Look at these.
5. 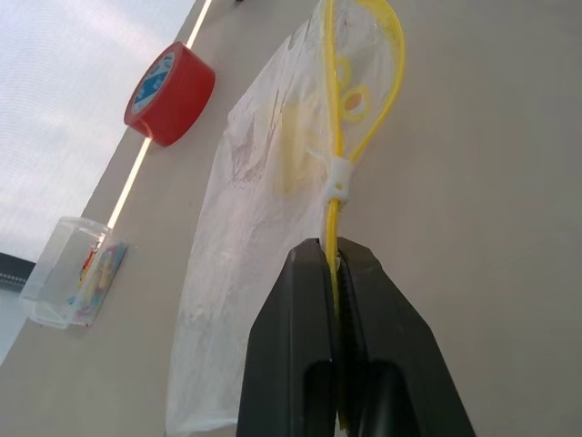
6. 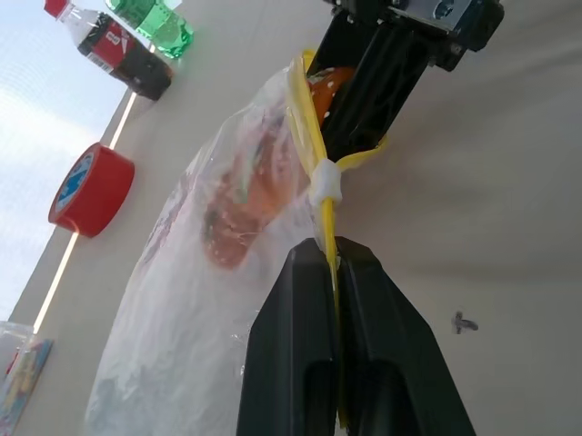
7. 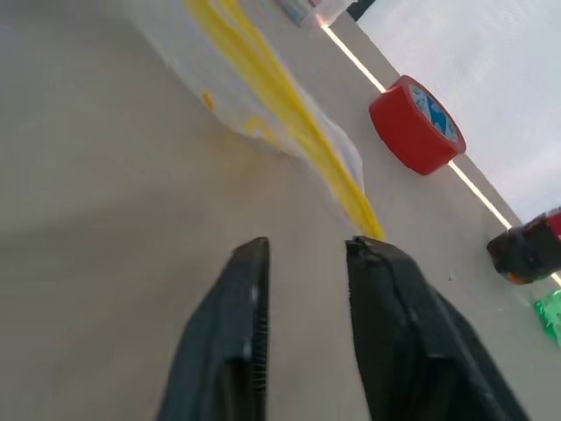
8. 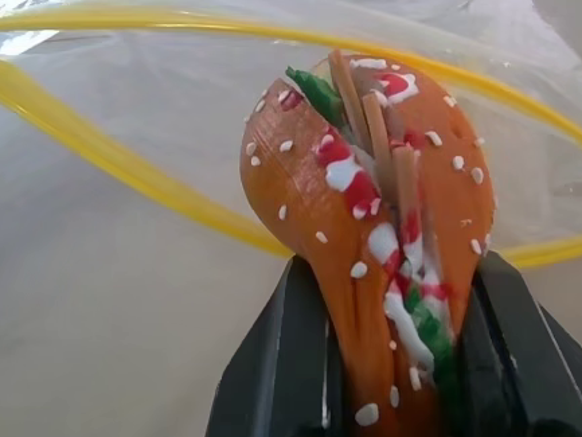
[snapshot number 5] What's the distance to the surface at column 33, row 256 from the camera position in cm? about 64.6 cm
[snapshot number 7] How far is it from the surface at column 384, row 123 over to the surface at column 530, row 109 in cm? about 42.0 cm
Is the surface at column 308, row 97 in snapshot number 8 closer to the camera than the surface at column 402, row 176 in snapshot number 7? yes
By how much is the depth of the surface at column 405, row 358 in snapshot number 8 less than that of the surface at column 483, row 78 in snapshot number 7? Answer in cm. 56.9 cm
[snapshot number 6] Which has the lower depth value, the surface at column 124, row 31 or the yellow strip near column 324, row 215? the yellow strip near column 324, row 215
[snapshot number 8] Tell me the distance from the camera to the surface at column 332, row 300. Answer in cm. about 6.6 cm
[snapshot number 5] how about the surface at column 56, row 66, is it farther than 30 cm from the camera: yes
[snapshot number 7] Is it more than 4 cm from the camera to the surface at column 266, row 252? yes
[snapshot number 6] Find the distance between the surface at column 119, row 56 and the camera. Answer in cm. about 44.4 cm
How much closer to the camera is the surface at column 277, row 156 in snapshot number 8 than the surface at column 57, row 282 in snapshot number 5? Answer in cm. 27.5 cm
